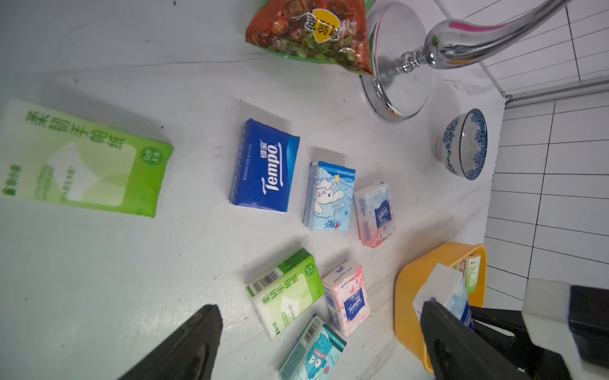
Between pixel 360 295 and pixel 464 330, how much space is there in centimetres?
22.8

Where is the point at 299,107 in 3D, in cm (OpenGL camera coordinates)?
(-1.6, 8.8, -24.1)

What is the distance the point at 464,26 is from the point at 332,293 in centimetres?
33.3

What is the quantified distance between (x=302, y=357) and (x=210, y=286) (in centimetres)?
13.4

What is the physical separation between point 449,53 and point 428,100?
0.133m

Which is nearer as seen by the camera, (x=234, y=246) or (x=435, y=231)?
(x=234, y=246)

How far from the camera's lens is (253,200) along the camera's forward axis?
19.2 cm

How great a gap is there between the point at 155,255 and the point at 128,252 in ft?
0.058

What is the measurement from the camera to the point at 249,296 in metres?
0.226

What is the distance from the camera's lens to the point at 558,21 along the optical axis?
402 mm

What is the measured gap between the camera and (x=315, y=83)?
24.9 centimetres

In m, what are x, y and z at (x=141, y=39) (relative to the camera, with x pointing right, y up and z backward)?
(-0.130, 0.107, -0.161)

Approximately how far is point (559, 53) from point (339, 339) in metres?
0.707

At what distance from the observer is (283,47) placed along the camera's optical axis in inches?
7.77

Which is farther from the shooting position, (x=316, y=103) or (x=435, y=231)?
(x=435, y=231)

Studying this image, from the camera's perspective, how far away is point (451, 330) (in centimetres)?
7.3

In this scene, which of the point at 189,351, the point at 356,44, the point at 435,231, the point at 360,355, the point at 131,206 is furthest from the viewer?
the point at 435,231

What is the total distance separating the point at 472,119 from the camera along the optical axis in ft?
1.291

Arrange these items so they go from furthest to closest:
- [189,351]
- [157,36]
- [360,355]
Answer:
1. [360,355]
2. [157,36]
3. [189,351]

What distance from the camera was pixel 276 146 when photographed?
19.9 centimetres

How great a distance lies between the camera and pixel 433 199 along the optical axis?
0.426 meters

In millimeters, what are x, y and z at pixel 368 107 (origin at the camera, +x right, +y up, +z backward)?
(76, 110, -302)

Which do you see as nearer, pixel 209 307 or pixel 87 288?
pixel 209 307
